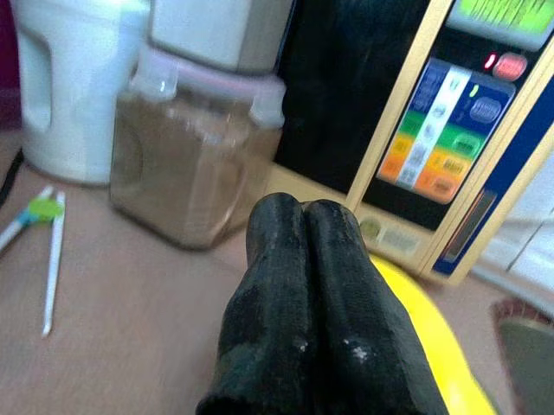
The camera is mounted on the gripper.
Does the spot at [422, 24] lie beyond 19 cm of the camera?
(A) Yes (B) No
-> A
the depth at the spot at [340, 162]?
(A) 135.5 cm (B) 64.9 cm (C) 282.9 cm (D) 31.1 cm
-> D
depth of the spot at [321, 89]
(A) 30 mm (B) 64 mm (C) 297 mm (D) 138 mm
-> C
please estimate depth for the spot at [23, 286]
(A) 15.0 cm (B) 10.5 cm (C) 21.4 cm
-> C
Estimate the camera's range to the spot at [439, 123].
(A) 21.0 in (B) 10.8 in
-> B
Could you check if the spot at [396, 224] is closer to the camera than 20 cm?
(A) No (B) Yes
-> A
